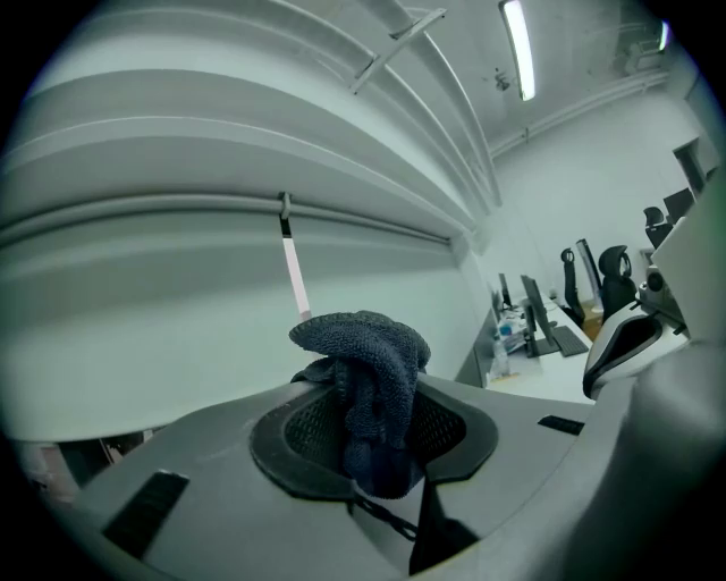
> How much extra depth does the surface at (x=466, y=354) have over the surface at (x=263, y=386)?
Roughly 35.0 inches
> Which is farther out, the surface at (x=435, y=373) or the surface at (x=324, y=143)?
The surface at (x=435, y=373)
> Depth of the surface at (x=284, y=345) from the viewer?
Roughly 18.1 inches
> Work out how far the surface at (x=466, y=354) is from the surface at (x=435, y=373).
Roughly 23.2 inches
